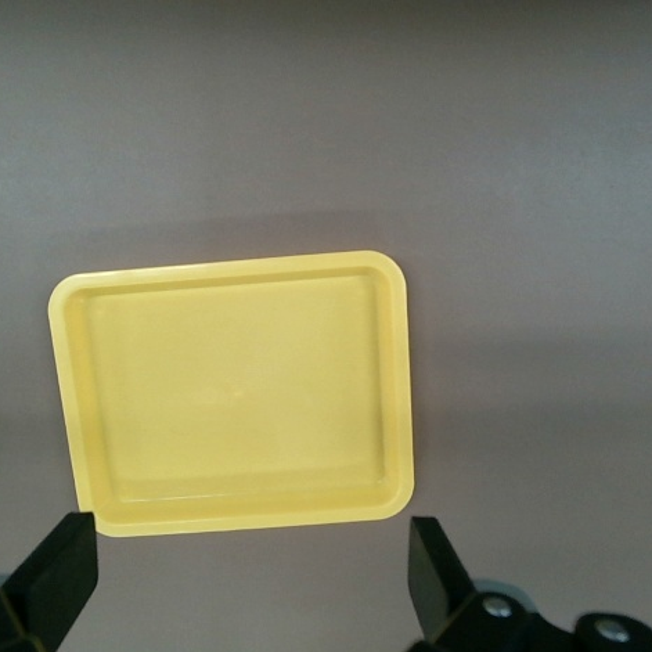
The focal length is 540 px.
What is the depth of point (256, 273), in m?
0.495
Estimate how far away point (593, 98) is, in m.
0.490
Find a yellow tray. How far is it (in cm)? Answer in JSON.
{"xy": [234, 393], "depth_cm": 53.7}
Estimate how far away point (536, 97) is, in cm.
49.0
